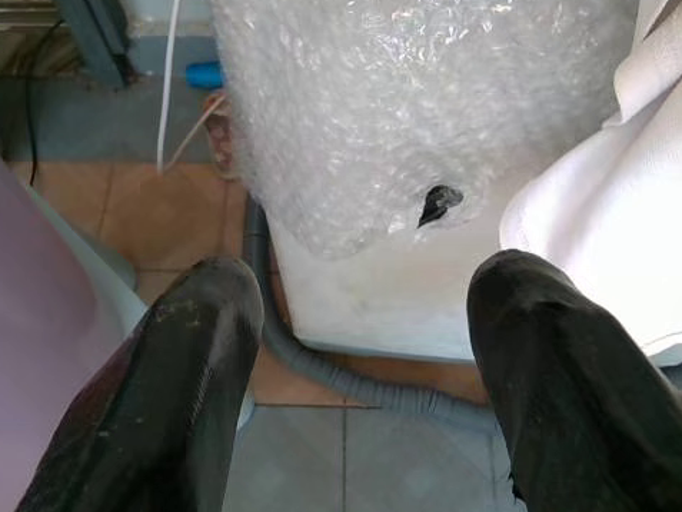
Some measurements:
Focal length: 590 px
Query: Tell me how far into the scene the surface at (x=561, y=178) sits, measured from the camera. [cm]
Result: 23.2
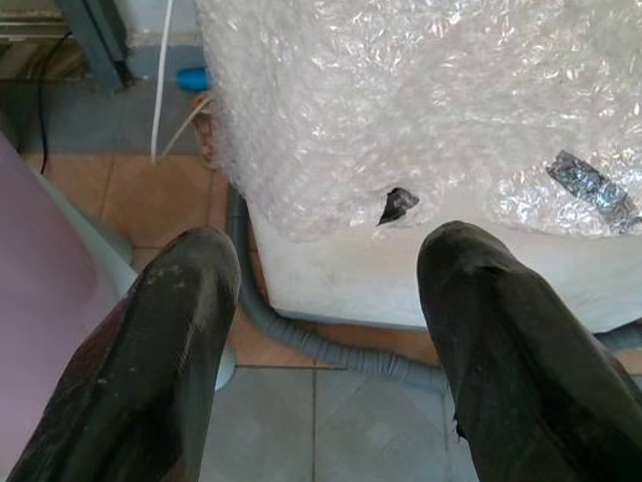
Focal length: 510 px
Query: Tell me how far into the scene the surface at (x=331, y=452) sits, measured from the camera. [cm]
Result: 75.6
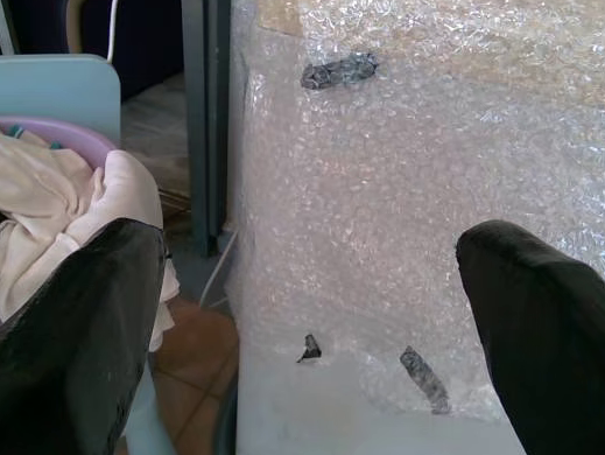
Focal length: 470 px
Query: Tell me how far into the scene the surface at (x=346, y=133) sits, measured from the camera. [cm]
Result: 35.0
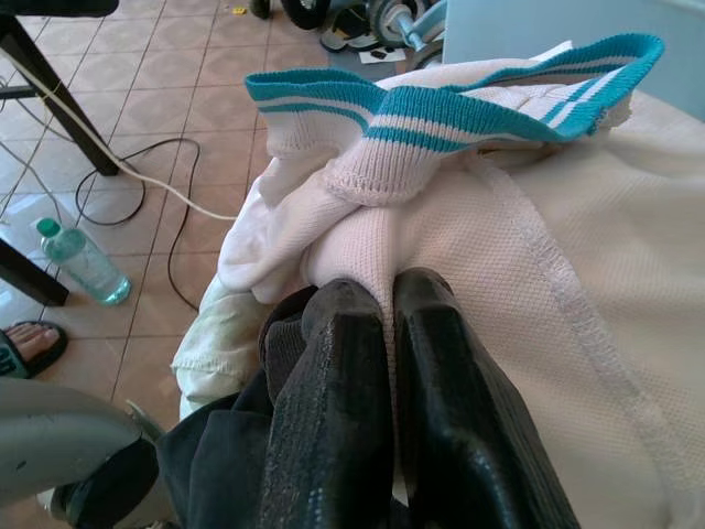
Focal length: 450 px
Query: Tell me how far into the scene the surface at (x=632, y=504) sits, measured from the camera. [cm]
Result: 9.5
